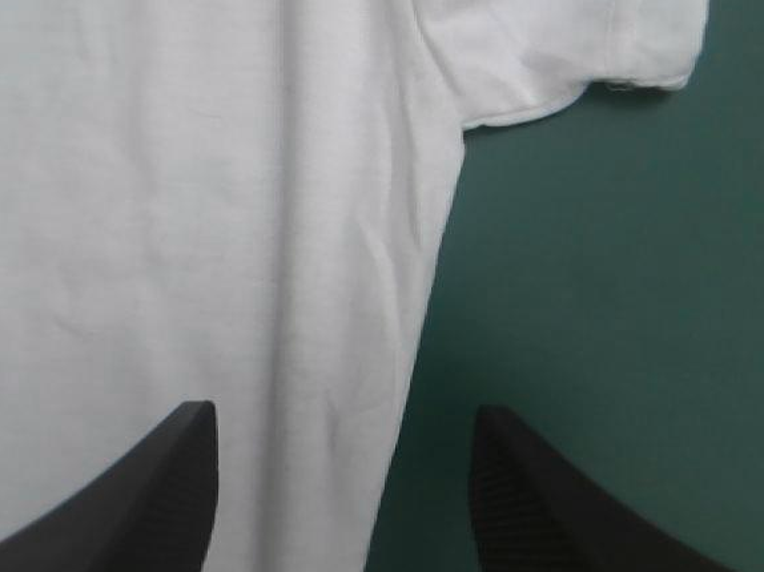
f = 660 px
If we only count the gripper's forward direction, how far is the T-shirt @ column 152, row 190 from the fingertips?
8.4 centimetres.
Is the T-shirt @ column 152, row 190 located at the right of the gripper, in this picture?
No.
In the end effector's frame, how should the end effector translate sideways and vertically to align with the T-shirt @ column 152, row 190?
5.5 centimetres to the left, 2.9 centimetres up.
